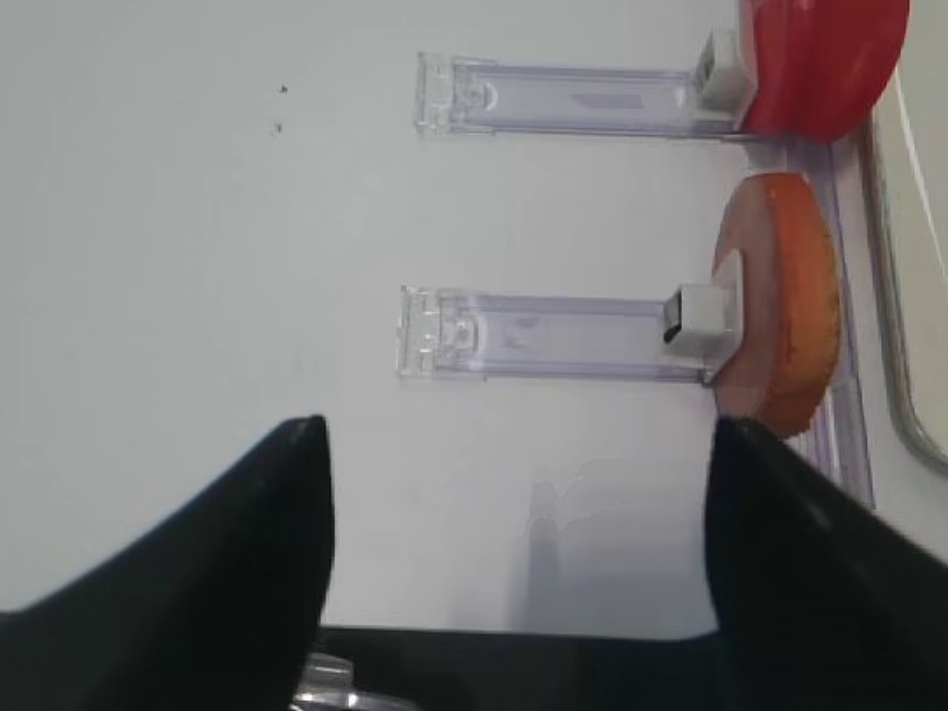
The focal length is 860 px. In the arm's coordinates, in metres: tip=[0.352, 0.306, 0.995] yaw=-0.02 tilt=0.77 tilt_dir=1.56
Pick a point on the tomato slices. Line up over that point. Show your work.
Tomato slices: at (827, 39)
Spot straight below the gripper: (521, 549)
Offset right in the picture ≈ 0.124 m
Offset up in the picture ≈ 0.187 m
Picture right, in the arm's axes = (cos(yaw), sin(yaw)) = (cos(-0.02), sin(-0.02)) = (1.000, -0.020)
Picture up, in the arm's axes = (-sin(yaw), cos(yaw)) = (0.020, 1.000)
Move = offset right · picture right + offset up · picture up = 0.124 · (1.000, -0.020) + 0.187 · (0.020, 1.000) = (0.128, 0.185) m
New position = tip + move = (0.352, 0.306) + (0.128, 0.185) = (0.480, 0.491) m
Length of the move = √(0.128² + 0.185²) = 0.225 m
Lined up before moving (within 0.02 m)? 0.225 ≥ 0.02, so no
